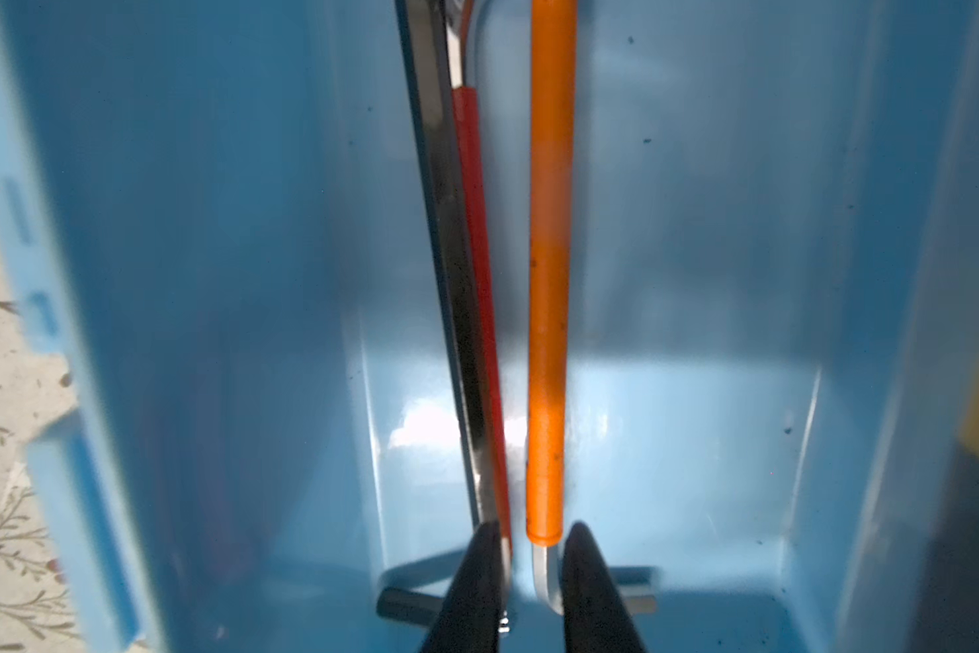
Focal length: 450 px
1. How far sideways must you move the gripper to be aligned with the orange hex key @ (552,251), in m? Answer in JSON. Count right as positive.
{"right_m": 0.006}
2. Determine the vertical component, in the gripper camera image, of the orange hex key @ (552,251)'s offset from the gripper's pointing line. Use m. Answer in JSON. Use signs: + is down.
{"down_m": -0.045}
